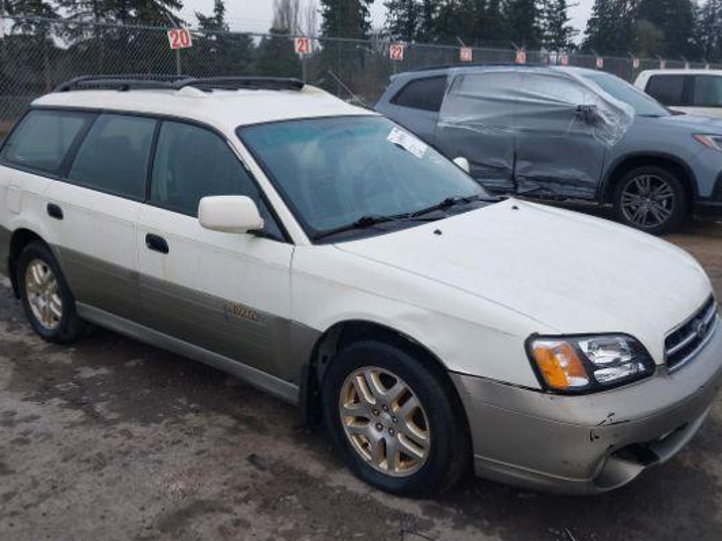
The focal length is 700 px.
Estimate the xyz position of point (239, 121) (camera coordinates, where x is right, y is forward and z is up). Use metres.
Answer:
(-0.61, 3.56, 0.75)

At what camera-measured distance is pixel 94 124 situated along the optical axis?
4.32 metres

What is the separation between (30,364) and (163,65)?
902 centimetres

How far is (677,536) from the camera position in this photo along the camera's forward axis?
2726 millimetres

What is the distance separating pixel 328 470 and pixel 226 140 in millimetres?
1676

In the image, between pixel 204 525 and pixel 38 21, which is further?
pixel 38 21

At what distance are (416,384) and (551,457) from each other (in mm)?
572

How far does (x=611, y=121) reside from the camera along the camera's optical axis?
301 inches

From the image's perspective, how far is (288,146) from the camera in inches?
140

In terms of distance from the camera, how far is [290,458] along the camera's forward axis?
3316 mm

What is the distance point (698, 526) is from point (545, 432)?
2.87 feet

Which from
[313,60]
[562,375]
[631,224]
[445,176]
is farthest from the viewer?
[313,60]

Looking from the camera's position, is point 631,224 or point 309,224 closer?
point 309,224

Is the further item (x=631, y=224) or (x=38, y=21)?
(x=38, y=21)

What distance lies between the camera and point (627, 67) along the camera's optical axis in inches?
1062

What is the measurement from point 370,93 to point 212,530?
14.3 m

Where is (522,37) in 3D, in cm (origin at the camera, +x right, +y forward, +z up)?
(1459, 6279, 2101)

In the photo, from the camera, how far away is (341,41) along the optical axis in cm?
1483

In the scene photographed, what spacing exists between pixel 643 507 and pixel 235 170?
7.87 ft

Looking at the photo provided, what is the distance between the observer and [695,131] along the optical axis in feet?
24.2

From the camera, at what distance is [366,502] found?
9.70 feet

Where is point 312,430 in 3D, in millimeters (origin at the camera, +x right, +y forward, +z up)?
(-249, 3553, -813)

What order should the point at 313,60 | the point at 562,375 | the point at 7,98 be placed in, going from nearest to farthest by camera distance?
1. the point at 562,375
2. the point at 7,98
3. the point at 313,60
